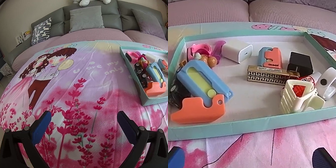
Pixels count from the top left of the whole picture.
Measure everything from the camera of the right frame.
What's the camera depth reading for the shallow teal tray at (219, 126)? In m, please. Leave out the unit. 0.159
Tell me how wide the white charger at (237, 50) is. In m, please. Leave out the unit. 0.055
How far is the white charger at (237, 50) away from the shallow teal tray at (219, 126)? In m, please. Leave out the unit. 0.152
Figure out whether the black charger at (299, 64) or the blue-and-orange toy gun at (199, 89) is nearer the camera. blue-and-orange toy gun
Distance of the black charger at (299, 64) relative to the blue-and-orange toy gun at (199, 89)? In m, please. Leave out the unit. 0.154
